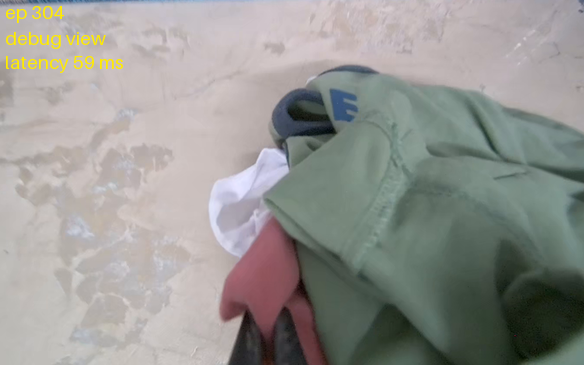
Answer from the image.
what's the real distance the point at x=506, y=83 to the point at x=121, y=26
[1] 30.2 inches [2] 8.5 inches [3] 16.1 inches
3
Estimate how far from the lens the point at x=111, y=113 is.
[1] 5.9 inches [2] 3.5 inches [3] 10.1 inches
3
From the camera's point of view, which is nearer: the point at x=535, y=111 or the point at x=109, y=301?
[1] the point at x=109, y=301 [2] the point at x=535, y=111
1
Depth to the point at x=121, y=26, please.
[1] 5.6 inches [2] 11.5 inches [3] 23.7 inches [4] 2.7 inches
2
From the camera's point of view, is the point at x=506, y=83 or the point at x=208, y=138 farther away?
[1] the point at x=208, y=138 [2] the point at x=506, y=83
2
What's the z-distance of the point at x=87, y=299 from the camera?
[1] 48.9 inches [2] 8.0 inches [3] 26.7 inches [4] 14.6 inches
2
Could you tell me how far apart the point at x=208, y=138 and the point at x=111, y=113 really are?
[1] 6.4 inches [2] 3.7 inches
2
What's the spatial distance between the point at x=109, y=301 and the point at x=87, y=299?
0.6 inches
